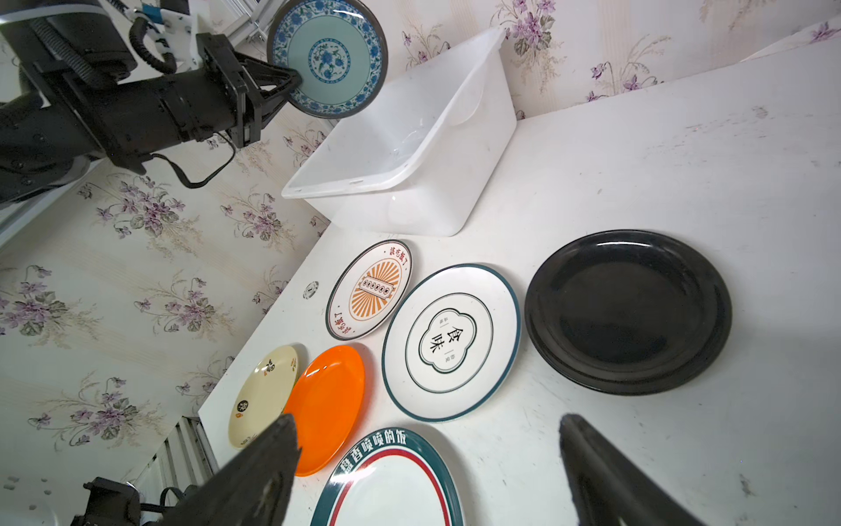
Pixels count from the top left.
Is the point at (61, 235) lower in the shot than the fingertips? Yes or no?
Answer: No.
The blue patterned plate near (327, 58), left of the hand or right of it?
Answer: left
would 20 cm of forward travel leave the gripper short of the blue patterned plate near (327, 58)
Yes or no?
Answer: Yes.
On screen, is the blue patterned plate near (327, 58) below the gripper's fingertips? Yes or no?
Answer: No.
